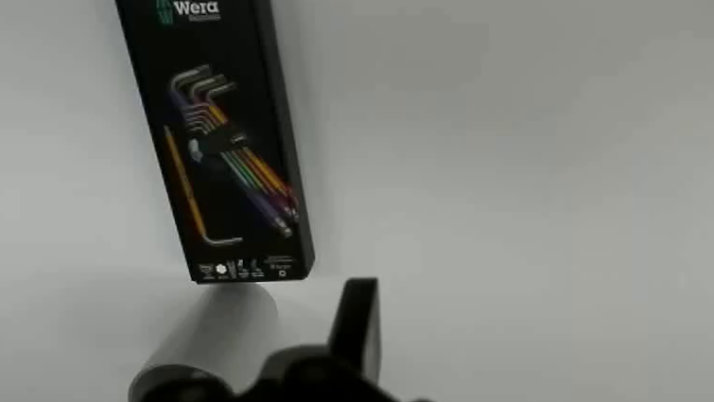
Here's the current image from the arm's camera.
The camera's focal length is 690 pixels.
> What's the depth to the cup at (222, 332)? [cm] Round it.
54 cm
> Give me the depth of pixel (447, 333). [cm] Round it.
61 cm
> From this vantage point, how far off is pixel (599, 9)? [cm] Round it.
47 cm
> What distance is pixel (63, 197) from the camera at? [cm] Round it.
60 cm
